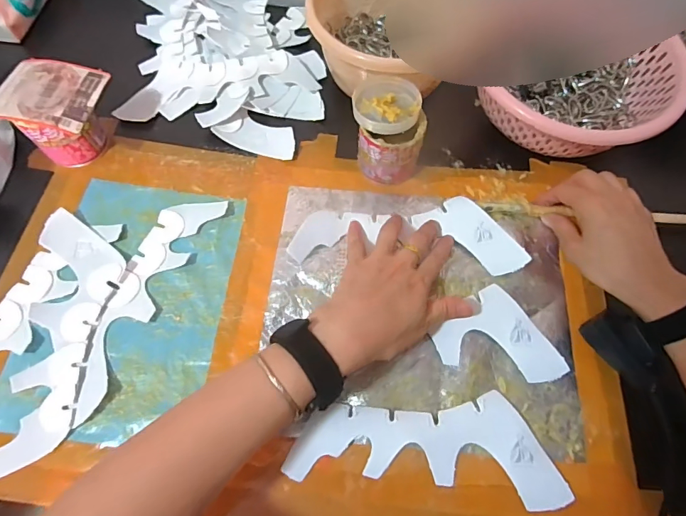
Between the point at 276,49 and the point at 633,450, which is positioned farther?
the point at 276,49

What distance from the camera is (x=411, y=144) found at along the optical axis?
1.322ft

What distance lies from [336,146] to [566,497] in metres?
0.40

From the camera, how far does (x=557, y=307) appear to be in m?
0.41

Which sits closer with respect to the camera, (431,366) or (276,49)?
(431,366)

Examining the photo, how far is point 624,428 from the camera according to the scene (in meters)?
0.37

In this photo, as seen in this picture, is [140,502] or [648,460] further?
[648,460]

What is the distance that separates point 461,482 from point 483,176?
30.3 centimetres

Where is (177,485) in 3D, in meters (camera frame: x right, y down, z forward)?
(-0.092, 0.126, 0.244)

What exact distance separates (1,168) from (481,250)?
50.1 centimetres

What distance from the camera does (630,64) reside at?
1.549ft

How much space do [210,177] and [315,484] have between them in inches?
12.44

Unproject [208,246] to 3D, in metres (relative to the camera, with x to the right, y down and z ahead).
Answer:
(-0.134, -0.012, 0.431)

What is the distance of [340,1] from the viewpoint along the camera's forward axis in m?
0.48

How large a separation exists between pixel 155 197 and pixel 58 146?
102 millimetres

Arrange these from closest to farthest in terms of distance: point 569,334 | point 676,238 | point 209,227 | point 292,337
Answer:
point 292,337, point 569,334, point 209,227, point 676,238

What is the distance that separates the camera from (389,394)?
0.38m

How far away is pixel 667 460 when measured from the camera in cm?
34.2

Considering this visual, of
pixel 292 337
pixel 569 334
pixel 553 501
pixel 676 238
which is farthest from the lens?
pixel 676 238

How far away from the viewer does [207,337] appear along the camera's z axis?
0.40m

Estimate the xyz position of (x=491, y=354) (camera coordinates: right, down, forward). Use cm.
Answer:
(13.9, 8.9, 39.3)

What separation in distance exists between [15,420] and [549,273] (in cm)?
50.2

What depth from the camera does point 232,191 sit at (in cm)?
45.4
